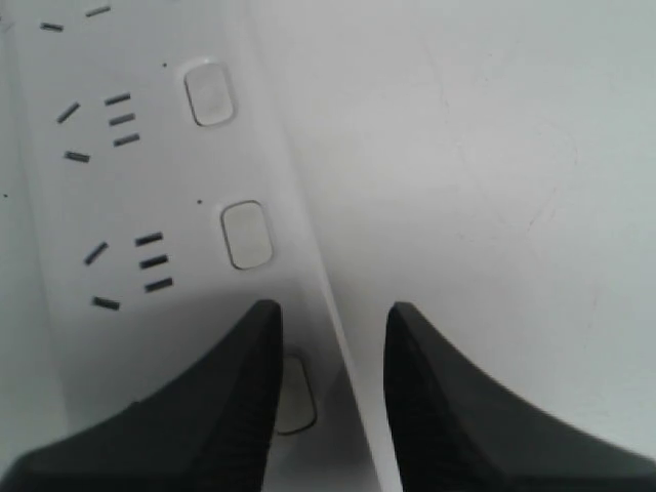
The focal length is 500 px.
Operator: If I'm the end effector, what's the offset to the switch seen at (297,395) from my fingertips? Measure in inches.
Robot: left 0.3 inches, down 0.3 inches, back 0.1 inches
